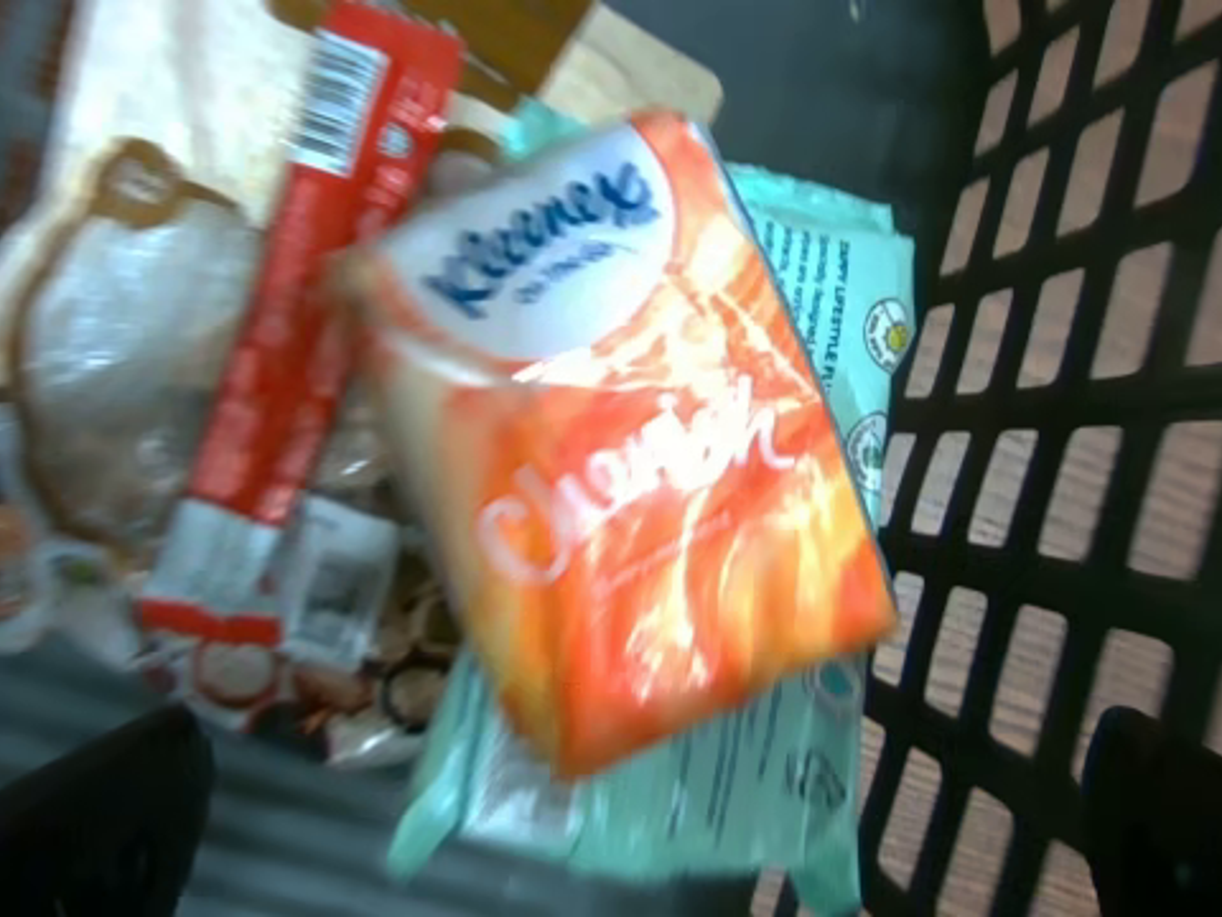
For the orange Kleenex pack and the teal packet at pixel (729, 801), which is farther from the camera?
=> The teal packet
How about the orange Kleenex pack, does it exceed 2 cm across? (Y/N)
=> Y
